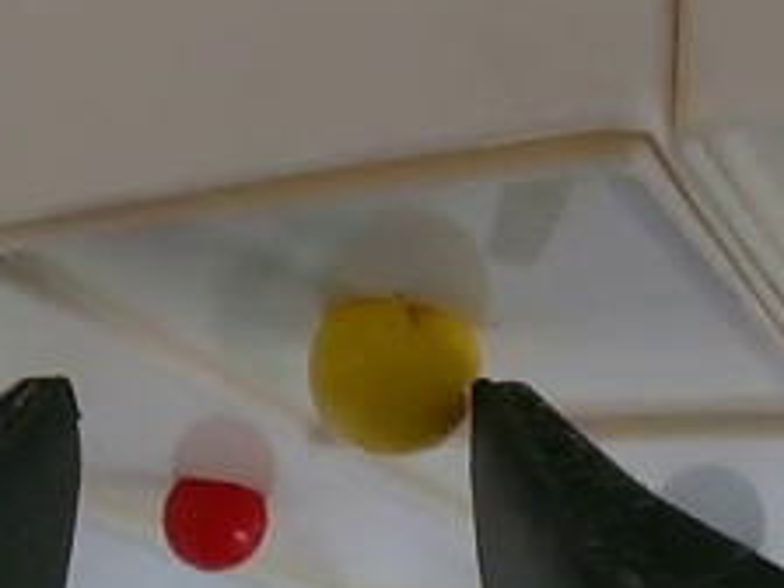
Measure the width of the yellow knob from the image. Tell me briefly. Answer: My estimate is 0.018 m.
